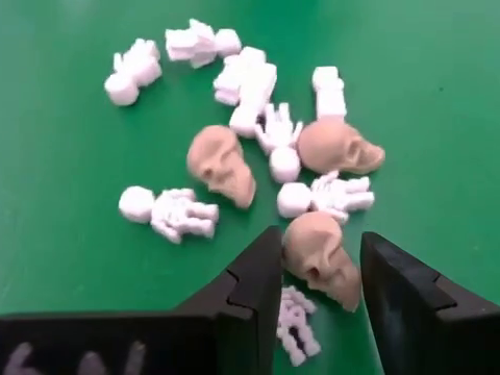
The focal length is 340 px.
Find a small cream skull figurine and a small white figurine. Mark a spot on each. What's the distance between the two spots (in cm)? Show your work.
Small cream skull figurine: pixel (215, 159), depth ≈ 12.3 cm
Small white figurine: pixel (177, 215), depth ≈ 11.8 cm
Difference across the image ≈ 2.3 cm
Depth difference = 12.3 - 11.8 = 0.5 cm
Distance = sqrt(difference across the image^2 + depth difference^2) = sqrt(2.3^2 + 0.5^2) = 2.4 cm
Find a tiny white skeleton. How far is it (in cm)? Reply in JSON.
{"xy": [298, 306], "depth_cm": 10.9}
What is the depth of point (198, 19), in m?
0.18
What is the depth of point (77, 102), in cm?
15.1
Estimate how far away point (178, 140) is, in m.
0.14
